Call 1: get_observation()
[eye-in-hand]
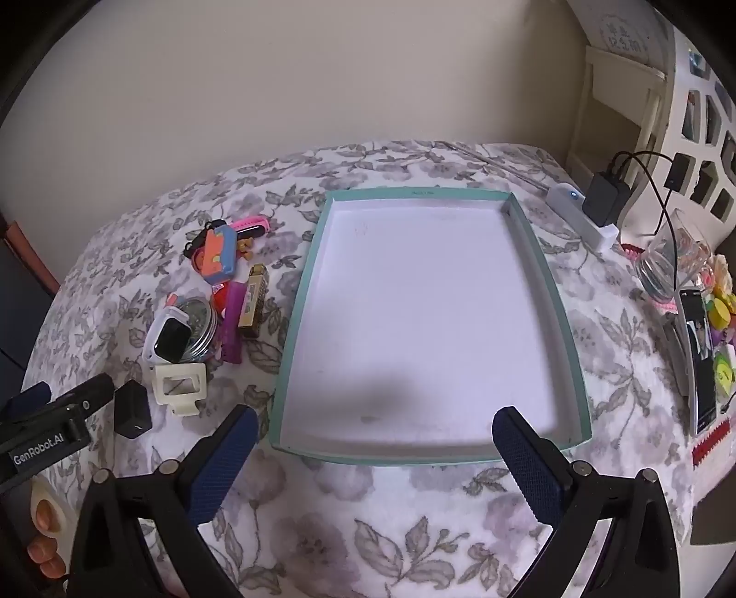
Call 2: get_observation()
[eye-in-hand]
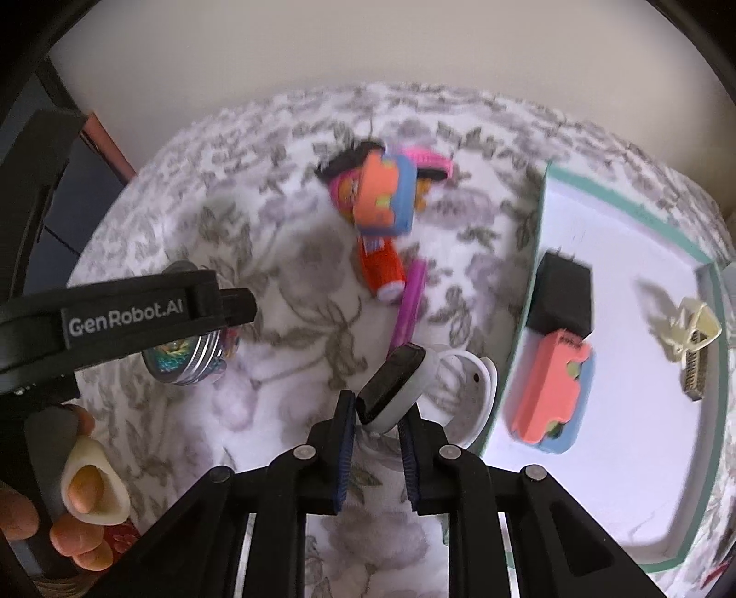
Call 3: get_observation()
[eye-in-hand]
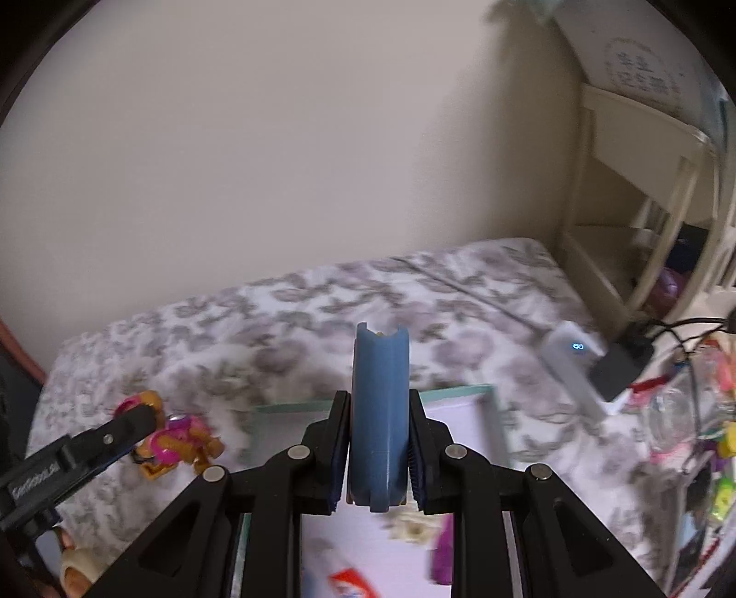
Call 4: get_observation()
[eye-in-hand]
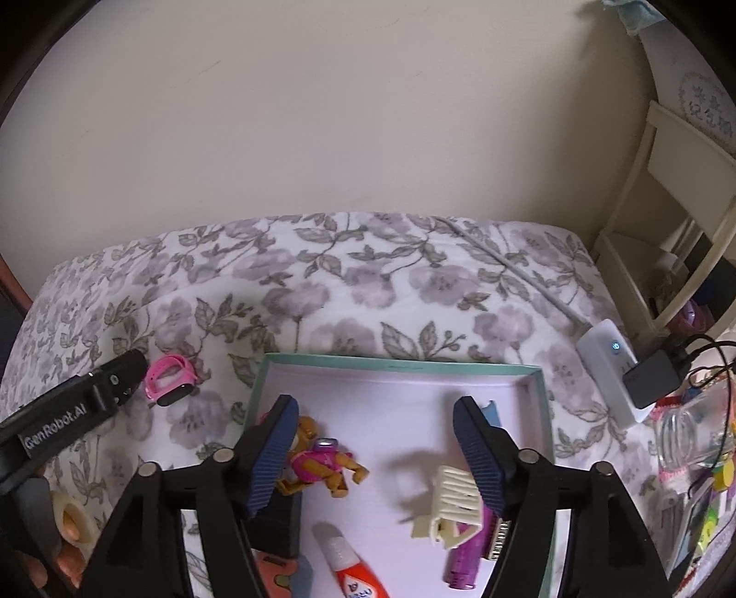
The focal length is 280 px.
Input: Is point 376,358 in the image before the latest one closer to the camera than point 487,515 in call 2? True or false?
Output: false
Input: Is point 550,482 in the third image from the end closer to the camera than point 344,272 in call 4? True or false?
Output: true
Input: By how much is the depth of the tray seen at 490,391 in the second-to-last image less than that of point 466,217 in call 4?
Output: 12.5 cm
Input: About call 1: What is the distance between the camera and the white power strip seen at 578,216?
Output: about 27.9 cm
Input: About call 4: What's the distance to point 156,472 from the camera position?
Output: about 5.7 cm
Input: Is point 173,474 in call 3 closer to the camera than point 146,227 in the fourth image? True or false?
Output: true
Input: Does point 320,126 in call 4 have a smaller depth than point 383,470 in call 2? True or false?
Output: false
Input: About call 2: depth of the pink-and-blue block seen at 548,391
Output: about 13.2 cm
